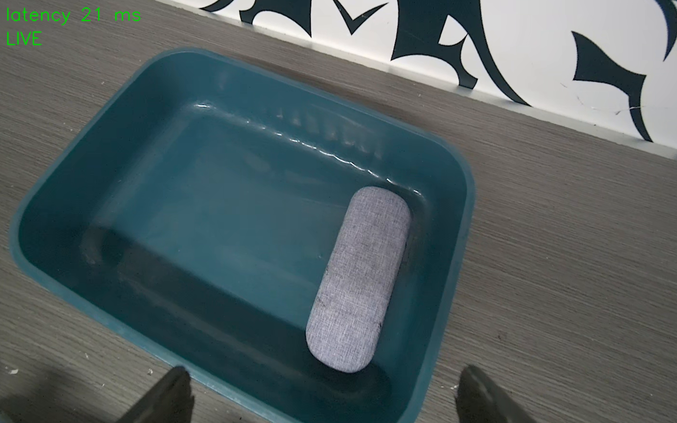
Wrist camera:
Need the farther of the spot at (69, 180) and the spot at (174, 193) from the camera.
the spot at (174, 193)
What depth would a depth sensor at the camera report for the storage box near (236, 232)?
32.7 cm
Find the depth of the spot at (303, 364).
28.2 cm
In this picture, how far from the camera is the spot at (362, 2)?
39.5 cm
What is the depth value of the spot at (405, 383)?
24.1 cm
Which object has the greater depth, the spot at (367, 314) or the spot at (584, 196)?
the spot at (584, 196)
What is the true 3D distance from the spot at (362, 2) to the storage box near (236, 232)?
30.4 cm
